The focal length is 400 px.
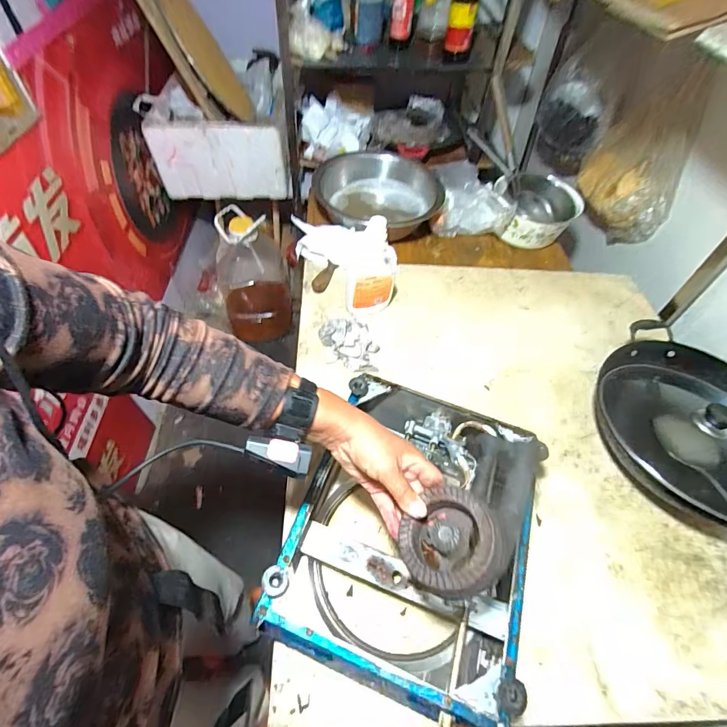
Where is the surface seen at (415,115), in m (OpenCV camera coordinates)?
(0.171, -0.826, 1.289)

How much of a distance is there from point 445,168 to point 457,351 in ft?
1.735

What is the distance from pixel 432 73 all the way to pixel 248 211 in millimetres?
777

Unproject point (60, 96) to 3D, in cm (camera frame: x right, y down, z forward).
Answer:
(-73.6, -65.0, 91.3)

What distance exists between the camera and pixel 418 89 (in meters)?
1.319

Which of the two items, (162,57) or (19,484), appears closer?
(19,484)

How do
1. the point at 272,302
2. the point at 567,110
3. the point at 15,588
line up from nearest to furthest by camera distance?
the point at 15,588
the point at 567,110
the point at 272,302

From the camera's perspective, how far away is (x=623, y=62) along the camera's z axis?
0.991 m

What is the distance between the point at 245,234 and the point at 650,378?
120.9 centimetres

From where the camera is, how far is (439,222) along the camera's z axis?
1.010 m

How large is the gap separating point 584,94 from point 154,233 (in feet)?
4.752

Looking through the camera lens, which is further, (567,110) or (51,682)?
(567,110)

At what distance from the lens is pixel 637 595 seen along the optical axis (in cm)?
58.7

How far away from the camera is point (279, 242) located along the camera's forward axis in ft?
5.504

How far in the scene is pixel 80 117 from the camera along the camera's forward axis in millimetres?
972

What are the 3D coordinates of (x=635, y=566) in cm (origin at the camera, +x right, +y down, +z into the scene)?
(39.3, 29.2, 60.6)

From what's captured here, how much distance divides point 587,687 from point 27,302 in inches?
28.01

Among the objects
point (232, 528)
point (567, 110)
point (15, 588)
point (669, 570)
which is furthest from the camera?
point (232, 528)

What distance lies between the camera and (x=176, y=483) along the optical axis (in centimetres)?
132.9

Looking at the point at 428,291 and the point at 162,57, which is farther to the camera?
the point at 162,57

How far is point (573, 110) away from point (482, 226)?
1.532ft

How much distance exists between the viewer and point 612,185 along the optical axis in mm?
1078

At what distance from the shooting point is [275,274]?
163.2cm
